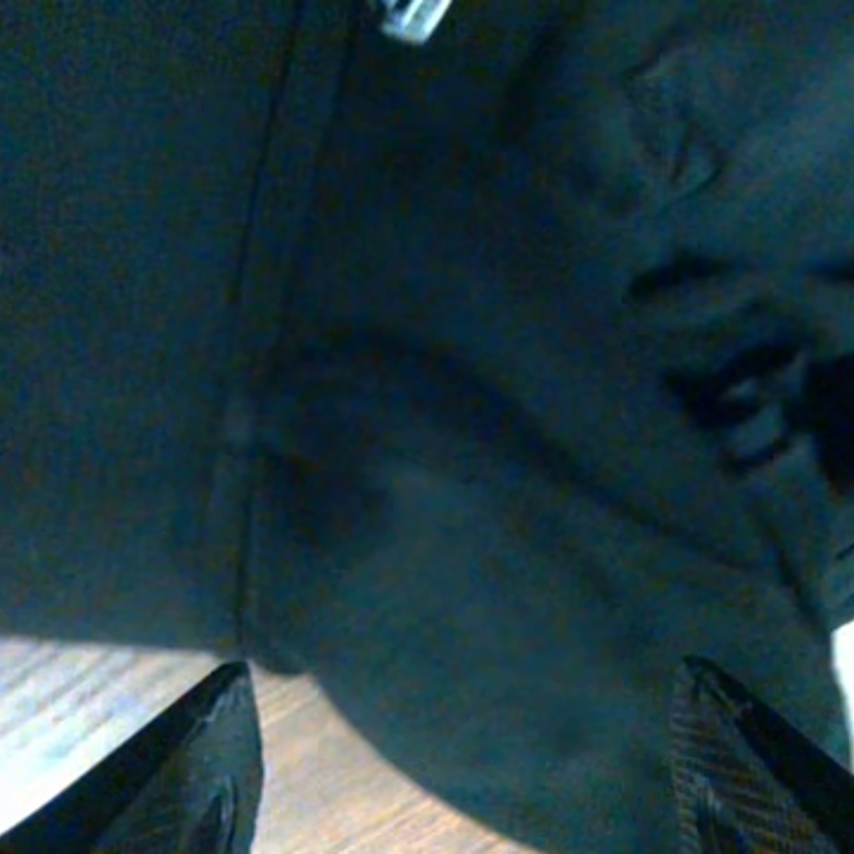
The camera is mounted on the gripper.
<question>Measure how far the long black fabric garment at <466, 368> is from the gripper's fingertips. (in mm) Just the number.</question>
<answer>89</answer>
